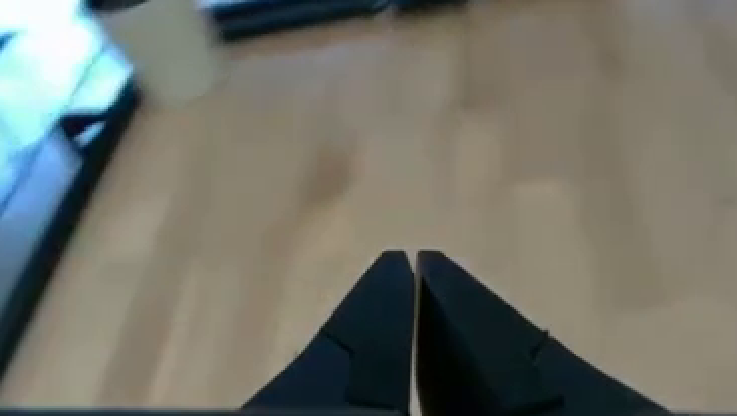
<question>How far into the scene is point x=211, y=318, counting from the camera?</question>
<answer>21.5 in</answer>
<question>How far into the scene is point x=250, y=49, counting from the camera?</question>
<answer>32.3 in</answer>
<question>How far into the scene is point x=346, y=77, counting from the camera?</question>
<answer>28.6 in</answer>
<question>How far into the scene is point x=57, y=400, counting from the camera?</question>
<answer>20.8 in</answer>
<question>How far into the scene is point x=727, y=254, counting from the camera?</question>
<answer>18.5 in</answer>
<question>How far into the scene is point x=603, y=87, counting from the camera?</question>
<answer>24.2 in</answer>
